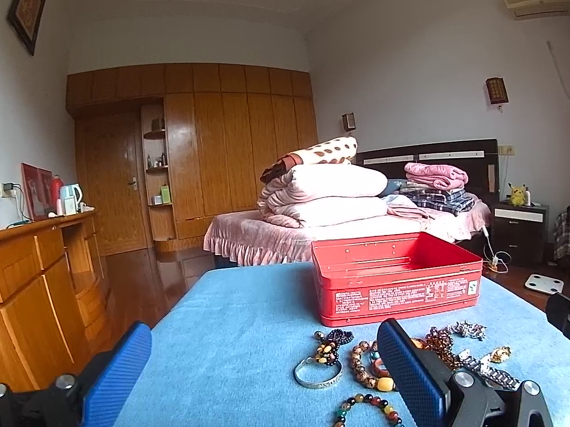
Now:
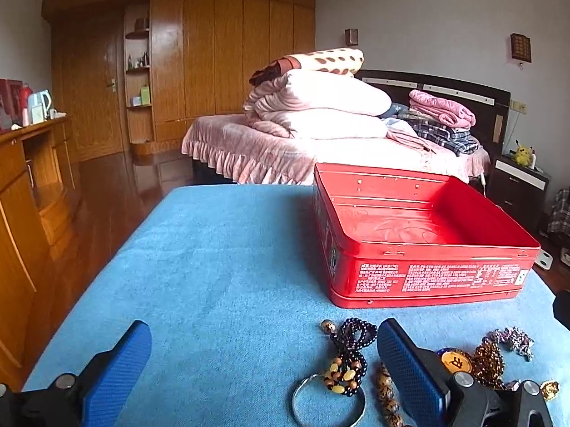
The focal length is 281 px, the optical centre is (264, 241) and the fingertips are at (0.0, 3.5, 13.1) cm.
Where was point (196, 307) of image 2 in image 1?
[232, 334]
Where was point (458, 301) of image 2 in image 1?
[418, 313]
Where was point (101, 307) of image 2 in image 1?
[164, 338]
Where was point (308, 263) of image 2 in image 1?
[308, 306]
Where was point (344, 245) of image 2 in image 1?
[323, 283]
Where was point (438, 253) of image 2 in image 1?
[391, 279]
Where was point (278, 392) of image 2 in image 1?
[286, 369]
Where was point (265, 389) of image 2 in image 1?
[278, 368]
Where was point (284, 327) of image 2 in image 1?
[290, 339]
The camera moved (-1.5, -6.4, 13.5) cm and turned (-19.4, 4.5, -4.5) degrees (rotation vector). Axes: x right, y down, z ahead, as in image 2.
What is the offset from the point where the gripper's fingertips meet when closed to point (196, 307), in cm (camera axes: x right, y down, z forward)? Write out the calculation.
In image 1: (232, 334)
Lens distortion: small
With the camera's turn undone = (232, 334) rotated by (19.4, -4.5, 4.5) degrees = (208, 233)
Shift in y = 233 - 307 = -74 px
Pixels from centre = 233 - 241 = -8 px
Depth = (focal length * move down - pixels from centre * move ahead) / shift = (281 * (-6.4) - (-8) * 13.5) / (-74) = (-1798.4 - (-108)) / (-74) = -1690.4 / (-74) = 22.8 cm
Right of the camera ~ -5.8 cm
Down from the camera ~ 5.6 cm
From the fingertips = (right, down, depth) - fingertips = (-5.8, 5.6, 22.8) - (0.0, 3.5, 13.1) = (-5.8, 2.1, 9.7) cm
Would the fingertips close on that exact spot? no
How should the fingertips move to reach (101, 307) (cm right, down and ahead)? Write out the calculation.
In image 1: (164, 338)
Lens distortion: significant, but it mostly cancels in the depth
With the camera's turn undone = (164, 338) rotated by (19.4, -4.5, 4.5) degrees = (141, 232)
Shift in y = 232 - 307 = -75 px
Pixels from centre = 232 - 241 = -9 px
Depth = (focal length * move down - pixels from centre * move ahead) / shift = (281 * (-6.4) - (-9) * 13.5) / (-75) = (-1798.4 - (-121.5)) / (-75) = -1676.9 / (-75) = 22.4 cm
Right of the camera ~ -15.3 cm
Down from the camera ~ 6.2 cm
From the fingertips = (right, down, depth) - fingertips = (-15.3, 6.2, 22.4) - (0.0, 3.5, 13.1) = (-15.3, 2.7, 9.3) cm
Would the fingertips close on that exact spot? no
